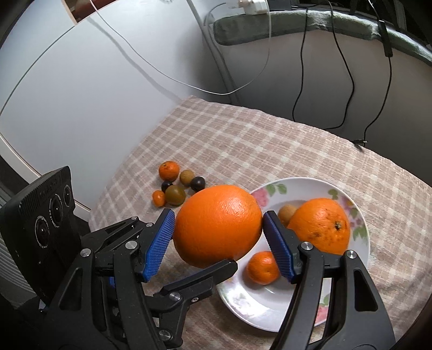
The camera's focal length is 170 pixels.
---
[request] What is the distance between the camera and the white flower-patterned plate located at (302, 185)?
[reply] I'd estimate 179 millimetres.
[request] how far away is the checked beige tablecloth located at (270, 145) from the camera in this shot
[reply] Its depth is about 266 millimetres.
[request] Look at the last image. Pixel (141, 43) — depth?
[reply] That's 293 millimetres.
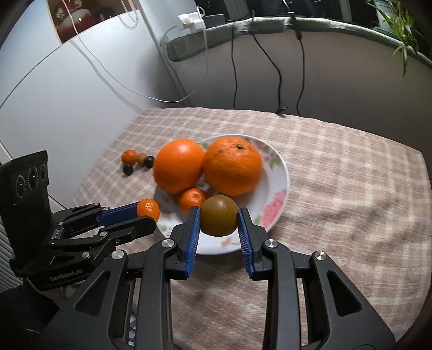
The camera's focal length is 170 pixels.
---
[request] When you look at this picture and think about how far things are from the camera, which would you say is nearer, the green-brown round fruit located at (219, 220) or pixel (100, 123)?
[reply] The green-brown round fruit located at (219, 220) is in front.
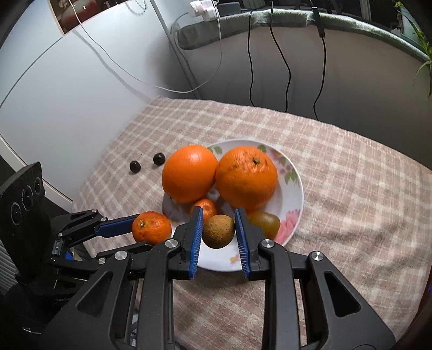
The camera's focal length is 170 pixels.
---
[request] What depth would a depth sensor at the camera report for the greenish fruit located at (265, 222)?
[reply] Its depth is about 146 millimetres.
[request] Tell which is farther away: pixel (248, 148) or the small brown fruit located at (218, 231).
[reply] Pixel (248, 148) is further.
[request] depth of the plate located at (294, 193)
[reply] Roughly 171 millimetres.
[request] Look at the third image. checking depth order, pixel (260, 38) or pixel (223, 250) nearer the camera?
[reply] Pixel (223, 250), I think.
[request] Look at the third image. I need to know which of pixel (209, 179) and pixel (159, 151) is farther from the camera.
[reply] Pixel (159, 151), it's more distant.
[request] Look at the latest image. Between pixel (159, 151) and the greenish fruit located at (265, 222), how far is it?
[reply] My estimate is 266 millimetres.
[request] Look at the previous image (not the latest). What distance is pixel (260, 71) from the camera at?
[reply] Pixel (260, 71) sits about 374 millimetres away.
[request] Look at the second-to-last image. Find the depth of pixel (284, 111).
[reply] 431 millimetres from the camera.
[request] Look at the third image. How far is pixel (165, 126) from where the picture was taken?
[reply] Maybe 381 millimetres.
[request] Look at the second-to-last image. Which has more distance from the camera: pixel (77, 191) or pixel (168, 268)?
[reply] pixel (77, 191)
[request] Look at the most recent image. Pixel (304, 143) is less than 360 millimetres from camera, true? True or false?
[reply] true
